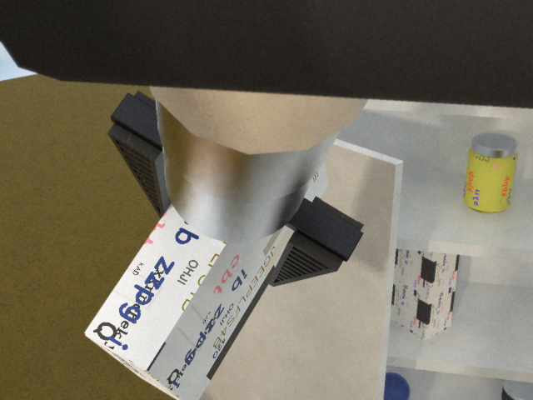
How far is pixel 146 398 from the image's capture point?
6.898 ft

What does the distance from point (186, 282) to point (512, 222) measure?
0.879 m

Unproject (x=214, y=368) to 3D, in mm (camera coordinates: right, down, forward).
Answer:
(-30, 99, 468)

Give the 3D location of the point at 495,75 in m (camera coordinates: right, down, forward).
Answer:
(0.038, -0.020, 0.132)

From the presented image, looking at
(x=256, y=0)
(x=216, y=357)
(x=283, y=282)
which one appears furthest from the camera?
(x=216, y=357)

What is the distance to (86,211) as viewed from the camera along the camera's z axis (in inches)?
120.50

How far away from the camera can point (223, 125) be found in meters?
0.195

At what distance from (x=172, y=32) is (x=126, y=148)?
214mm

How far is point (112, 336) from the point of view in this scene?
394mm

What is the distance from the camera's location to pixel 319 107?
18.3 cm

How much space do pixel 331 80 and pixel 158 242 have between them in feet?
0.932

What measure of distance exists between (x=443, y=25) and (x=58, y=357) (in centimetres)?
226.9

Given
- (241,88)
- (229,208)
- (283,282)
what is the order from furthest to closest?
1. (283,282)
2. (229,208)
3. (241,88)

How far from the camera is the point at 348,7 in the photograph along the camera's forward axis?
0.400 ft

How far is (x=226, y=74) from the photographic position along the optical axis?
143 mm

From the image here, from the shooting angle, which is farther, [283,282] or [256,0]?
[283,282]

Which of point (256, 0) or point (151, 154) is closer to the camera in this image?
point (256, 0)

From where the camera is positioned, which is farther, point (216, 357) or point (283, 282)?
point (216, 357)

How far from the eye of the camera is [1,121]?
3.917 m

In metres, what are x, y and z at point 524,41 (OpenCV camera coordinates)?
(0.039, -0.024, 0.123)

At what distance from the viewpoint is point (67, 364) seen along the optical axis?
2.229m

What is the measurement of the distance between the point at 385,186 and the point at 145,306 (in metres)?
0.520

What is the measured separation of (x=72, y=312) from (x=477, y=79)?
2.436 meters
